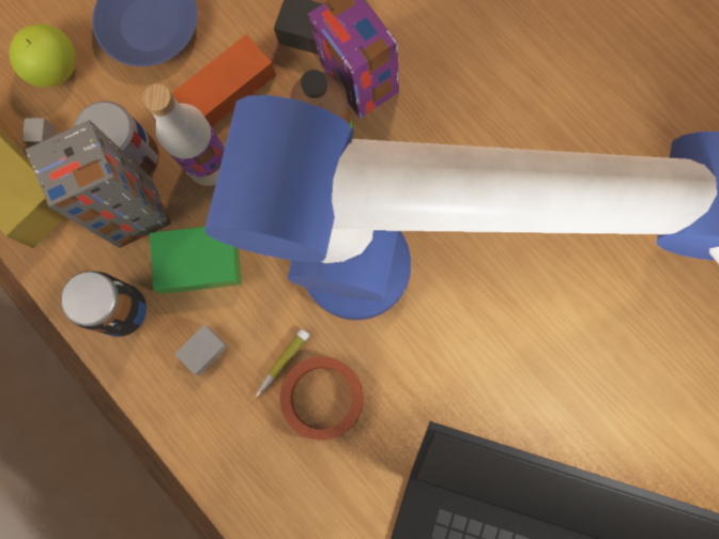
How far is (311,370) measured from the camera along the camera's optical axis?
1.045 meters

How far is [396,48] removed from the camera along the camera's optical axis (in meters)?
0.973

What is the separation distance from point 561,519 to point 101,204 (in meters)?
0.636

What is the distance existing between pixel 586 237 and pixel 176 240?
52.5 cm

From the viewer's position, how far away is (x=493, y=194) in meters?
0.752

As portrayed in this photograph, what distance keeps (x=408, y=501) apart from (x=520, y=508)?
135mm

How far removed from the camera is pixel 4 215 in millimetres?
1029

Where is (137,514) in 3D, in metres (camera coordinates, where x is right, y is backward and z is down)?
(-0.449, -1.682, 0.497)

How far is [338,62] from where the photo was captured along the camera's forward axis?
989mm

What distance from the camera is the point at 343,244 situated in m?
0.799

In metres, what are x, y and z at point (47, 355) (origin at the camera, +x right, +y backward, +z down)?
(-0.731, -1.955, 0.202)

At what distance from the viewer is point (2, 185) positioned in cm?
103.6

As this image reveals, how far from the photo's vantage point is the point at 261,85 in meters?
1.114

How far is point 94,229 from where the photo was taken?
99.3 cm

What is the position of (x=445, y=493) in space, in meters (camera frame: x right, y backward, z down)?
(0.105, -0.997, 0.272)

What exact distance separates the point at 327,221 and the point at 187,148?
33.0cm
